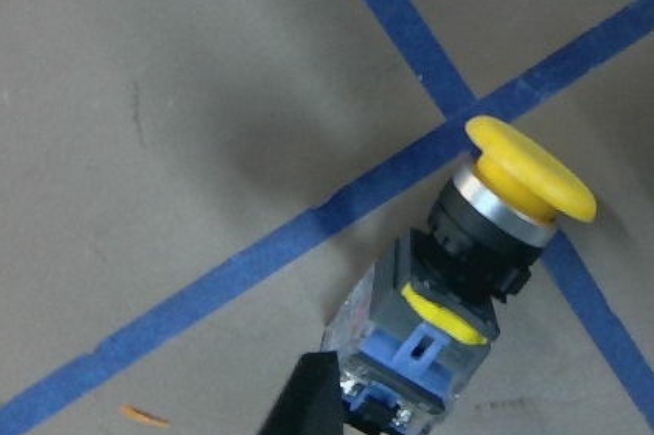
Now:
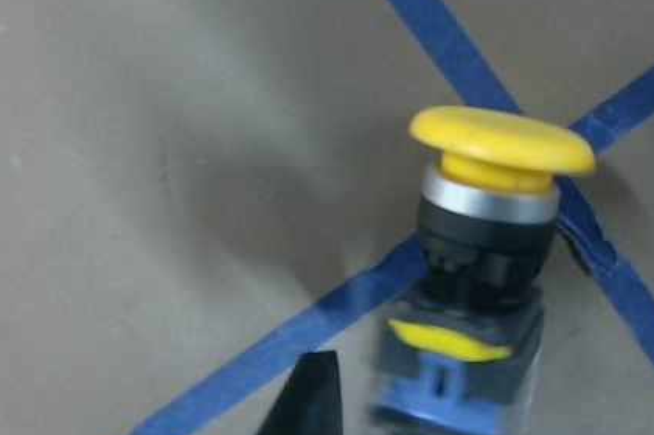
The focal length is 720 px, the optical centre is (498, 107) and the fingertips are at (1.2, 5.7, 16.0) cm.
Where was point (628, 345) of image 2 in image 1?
[547, 286]
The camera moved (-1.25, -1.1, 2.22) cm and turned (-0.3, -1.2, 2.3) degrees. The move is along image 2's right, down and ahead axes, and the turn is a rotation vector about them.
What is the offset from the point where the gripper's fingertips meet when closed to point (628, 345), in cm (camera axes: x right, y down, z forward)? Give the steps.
Same point in image 1: (547, 286)
Lens distortion: small
Corrected for the turn = (547, 286) rotated by (0.3, 1.2, -2.3) degrees = (569, 280)
Disparity in y = 280 - 345 = -65 px
Pixels from centre = 280 - 107 = 173 px
Depth = (focal length · move down - pixels from centre · move ahead) / disparity = (720 · (-1.1) - 173 · 2.22) / (-65) = (-792 - 384.06) / (-65) = -1176.06 / (-65) = 18.1 cm
Right of the camera = (x - centre x) · depth / focal length = (628 - 498) · 18.1 / 720 = 3.3 cm
Down from the camera = (y - centre y) · depth / focal length = (345 - 107) · 18.1 / 720 = 6.0 cm
From the fingertips = (right, down, depth) - fingertips = (3.3, 6.0, 18.1) - (1.2, 5.7, 16.0) = (2.1, 0.3, 2.1) cm
If I closed now, would that point be between the fingertips? no
